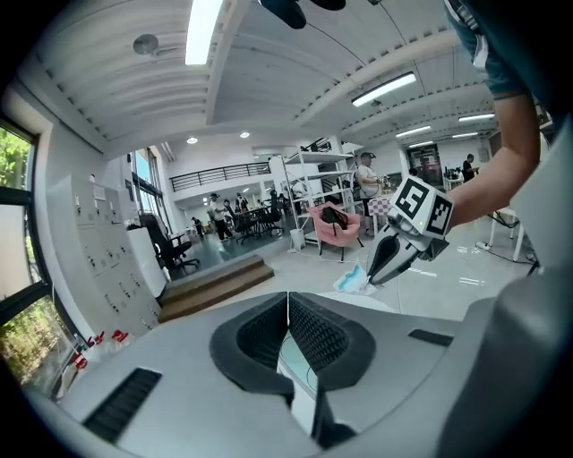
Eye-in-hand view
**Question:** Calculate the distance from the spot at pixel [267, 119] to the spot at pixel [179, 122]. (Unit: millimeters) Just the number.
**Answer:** 2004

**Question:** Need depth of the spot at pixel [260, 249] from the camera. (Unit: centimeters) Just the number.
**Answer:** 321.7

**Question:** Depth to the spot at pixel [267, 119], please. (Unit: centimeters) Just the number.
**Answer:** 283.9

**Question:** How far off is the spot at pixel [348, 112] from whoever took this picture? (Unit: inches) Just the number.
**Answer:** 120.5

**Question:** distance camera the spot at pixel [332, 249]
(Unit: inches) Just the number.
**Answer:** 115.4

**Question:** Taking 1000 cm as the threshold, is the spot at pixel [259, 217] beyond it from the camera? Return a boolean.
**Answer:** False

